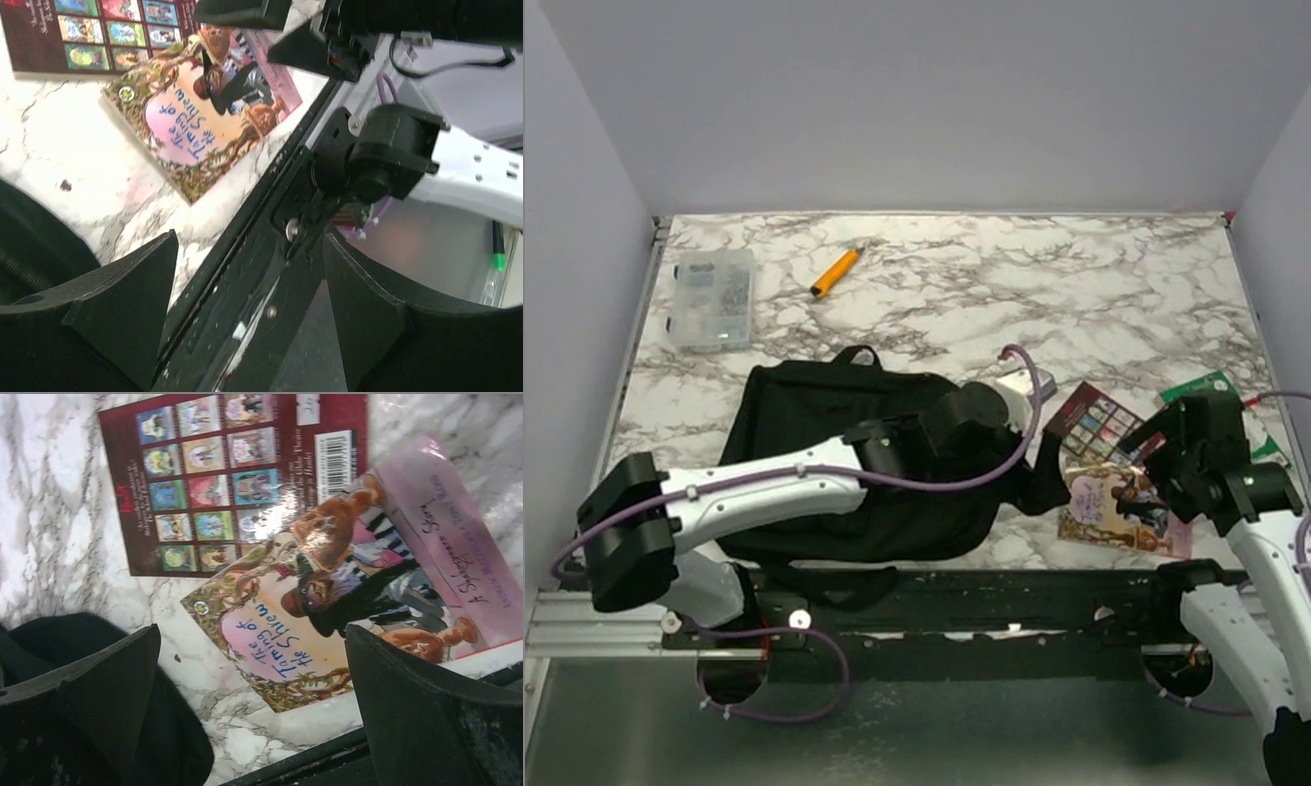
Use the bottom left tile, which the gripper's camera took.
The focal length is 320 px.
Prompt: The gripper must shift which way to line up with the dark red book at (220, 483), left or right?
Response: Looks like left.

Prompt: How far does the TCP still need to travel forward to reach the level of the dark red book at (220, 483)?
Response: Still 115 millimetres.

